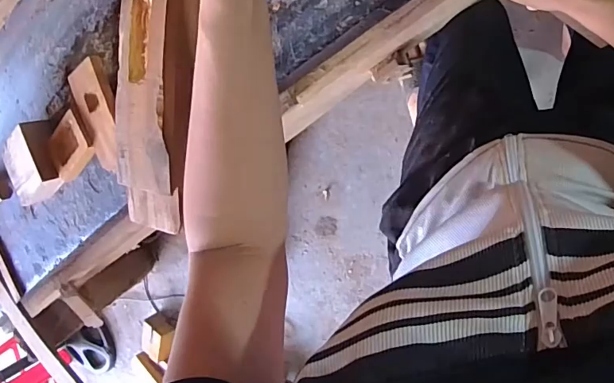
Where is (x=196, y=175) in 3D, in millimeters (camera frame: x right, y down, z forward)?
(-75, -8, 327)

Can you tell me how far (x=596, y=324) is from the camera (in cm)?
17.6

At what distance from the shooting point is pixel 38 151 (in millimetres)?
641

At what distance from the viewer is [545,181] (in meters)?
0.350

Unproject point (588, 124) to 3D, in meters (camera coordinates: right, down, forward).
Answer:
(0.279, -0.059, 0.429)

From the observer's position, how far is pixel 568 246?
0.216 meters

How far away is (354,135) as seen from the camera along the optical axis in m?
1.191

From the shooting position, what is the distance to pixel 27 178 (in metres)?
0.655

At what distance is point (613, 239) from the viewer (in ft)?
0.674

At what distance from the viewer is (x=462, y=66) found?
0.562 metres

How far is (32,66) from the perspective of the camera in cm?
69.1

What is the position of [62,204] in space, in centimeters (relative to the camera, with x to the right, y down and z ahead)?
(-39.7, 4.0, 72.4)
